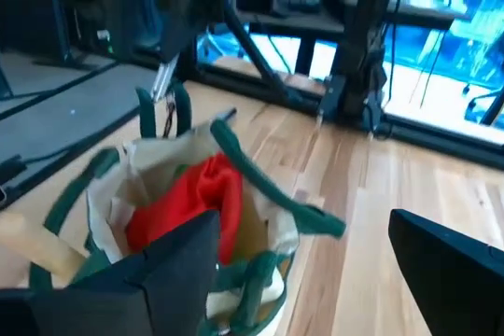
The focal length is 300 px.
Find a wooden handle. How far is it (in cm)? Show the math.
Location: (26, 238)
Edge pixels: (27, 258), (44, 229)
Size in the image = sqrt((44 - 27)^2 + (258 - 229)^2) = 34 px
Real size: about 1.7 cm
Depth = focal length * real size / size in the image = 300 * 1.7 / 34 = 15.0 cm
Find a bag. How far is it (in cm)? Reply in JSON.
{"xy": [128, 181], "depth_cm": 28.0}
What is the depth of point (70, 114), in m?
1.884
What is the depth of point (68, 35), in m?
2.355
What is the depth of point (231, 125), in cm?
56.2
